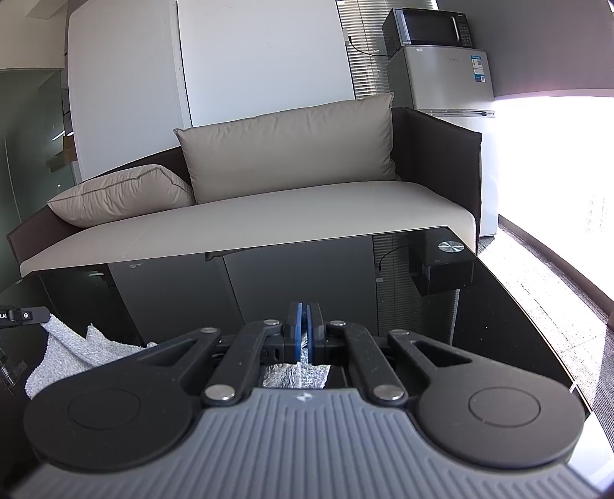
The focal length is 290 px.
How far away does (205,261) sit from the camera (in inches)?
18.63

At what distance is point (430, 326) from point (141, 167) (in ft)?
4.33

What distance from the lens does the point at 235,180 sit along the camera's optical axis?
1179mm

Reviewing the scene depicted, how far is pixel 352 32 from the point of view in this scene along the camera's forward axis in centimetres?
145.4

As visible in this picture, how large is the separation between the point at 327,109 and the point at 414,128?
1.184ft

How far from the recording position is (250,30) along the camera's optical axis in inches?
47.70

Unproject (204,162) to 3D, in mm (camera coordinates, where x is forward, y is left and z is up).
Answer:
(1173, 443, 356)

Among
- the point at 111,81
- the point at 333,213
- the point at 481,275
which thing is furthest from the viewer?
the point at 111,81

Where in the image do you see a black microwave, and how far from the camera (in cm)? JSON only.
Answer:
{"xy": [426, 27], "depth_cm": 108.9}

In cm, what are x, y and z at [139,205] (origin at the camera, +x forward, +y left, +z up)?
(117.3, 77.5, 17.7)

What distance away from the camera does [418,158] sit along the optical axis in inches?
40.84

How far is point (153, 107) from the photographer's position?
4.599 feet

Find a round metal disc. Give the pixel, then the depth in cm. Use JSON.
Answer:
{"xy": [449, 246], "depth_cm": 37.3}

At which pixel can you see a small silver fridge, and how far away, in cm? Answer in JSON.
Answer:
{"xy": [441, 80], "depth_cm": 109.5}

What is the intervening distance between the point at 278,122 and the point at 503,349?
1126 millimetres

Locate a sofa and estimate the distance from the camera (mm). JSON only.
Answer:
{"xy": [269, 215], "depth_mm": 819}

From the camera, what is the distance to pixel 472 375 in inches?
2.22

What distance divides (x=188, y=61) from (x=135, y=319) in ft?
5.17

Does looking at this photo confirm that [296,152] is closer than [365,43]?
Yes

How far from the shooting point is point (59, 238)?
126.5cm

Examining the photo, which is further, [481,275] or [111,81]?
[111,81]
